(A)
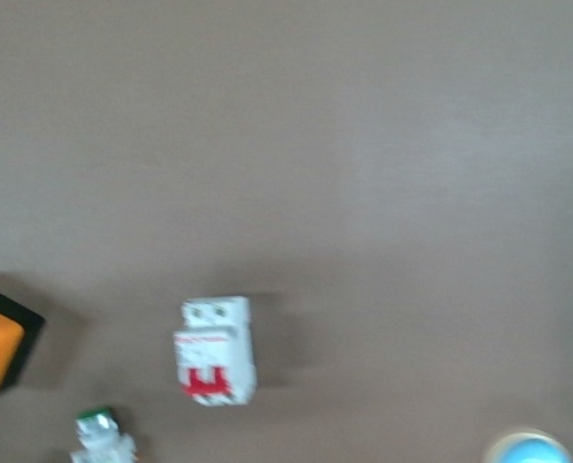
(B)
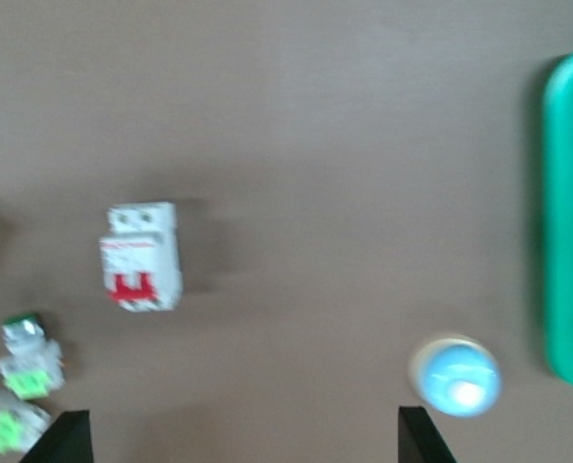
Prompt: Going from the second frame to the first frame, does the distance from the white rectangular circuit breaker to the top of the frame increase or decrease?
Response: increase

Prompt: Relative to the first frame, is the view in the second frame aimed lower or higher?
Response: lower

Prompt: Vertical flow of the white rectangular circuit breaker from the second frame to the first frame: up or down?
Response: down

